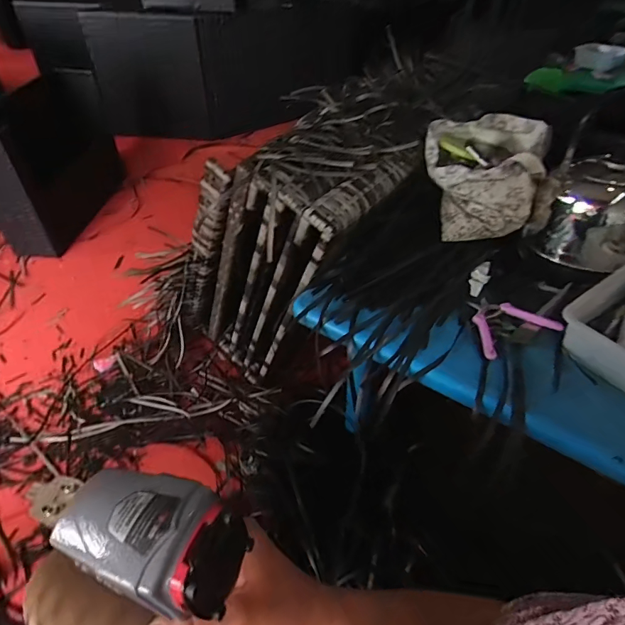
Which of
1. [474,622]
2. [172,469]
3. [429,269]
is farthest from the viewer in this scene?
[172,469]

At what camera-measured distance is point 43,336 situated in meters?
1.350

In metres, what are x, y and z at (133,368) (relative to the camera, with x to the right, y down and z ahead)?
(-0.543, 0.171, 1.226)

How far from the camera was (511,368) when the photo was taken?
617 mm

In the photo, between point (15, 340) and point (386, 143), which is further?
point (15, 340)

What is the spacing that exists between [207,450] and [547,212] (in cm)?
95.1

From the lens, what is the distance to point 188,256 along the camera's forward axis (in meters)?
1.034

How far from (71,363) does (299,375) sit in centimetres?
73.0

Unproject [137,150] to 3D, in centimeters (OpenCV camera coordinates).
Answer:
(-91.8, -84.7, 212.5)

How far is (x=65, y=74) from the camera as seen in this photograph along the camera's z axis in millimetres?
1861

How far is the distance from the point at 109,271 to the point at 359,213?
1259mm

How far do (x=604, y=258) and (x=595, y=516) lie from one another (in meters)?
0.454

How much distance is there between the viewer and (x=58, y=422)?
3.662 feet

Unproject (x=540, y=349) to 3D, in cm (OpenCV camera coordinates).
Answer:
(36.3, 5.8, 64.3)

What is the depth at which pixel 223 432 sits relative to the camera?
108.8 cm

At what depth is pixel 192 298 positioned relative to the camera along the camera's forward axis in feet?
3.821

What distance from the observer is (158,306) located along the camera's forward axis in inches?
45.82

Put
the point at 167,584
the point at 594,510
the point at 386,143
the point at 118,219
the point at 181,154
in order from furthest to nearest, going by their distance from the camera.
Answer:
the point at 181,154, the point at 118,219, the point at 386,143, the point at 594,510, the point at 167,584

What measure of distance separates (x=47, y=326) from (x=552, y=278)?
150.1 cm

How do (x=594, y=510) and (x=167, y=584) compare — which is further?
(x=594, y=510)

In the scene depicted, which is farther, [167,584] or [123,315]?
[123,315]

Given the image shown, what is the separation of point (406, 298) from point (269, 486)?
0.556 meters

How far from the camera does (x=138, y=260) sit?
1653 millimetres
